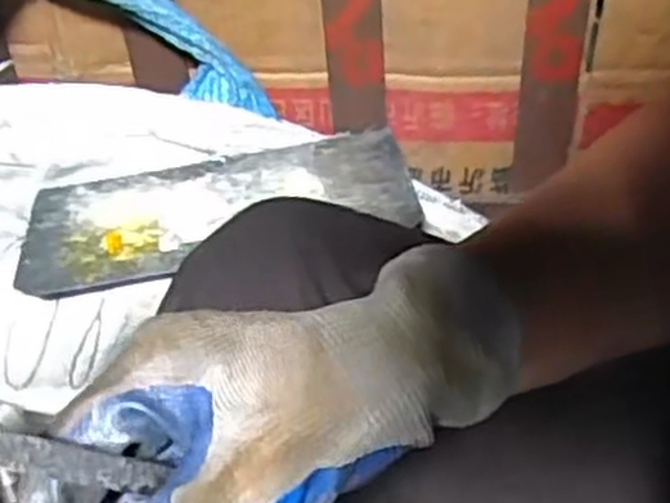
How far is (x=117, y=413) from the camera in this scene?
0.255 metres

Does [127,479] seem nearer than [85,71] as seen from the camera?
Yes

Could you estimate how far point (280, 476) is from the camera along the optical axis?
249mm

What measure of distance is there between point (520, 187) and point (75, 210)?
1.095 feet

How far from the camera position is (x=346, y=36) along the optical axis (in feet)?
2.124

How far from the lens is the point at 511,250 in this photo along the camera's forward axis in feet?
1.030

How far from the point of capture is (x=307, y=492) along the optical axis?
0.834ft

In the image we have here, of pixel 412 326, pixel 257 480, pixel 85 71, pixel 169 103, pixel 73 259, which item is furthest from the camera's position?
pixel 85 71

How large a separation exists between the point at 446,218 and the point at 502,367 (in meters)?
0.299

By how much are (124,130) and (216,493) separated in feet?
1.309

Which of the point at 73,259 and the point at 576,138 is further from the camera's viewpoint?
the point at 576,138

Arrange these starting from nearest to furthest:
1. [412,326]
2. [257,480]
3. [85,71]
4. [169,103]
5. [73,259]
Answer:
1. [257,480]
2. [412,326]
3. [73,259]
4. [169,103]
5. [85,71]

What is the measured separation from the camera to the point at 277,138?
2.035ft

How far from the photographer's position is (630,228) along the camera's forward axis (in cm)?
31.7

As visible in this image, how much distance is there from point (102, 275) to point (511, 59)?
0.316 m

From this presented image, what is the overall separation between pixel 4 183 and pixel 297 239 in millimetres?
239

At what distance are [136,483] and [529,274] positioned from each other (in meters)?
0.138

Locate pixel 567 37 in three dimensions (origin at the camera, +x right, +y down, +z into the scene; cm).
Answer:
(15.8, -14.5, 63.4)

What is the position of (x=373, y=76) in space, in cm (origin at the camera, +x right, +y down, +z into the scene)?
(2.8, -12.5, 67.0)

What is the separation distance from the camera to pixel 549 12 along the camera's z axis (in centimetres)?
61.5

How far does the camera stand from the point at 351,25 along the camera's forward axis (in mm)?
640

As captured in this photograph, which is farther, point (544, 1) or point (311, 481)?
point (544, 1)

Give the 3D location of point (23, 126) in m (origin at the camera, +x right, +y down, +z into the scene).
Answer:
(-0.195, -0.078, 0.587)
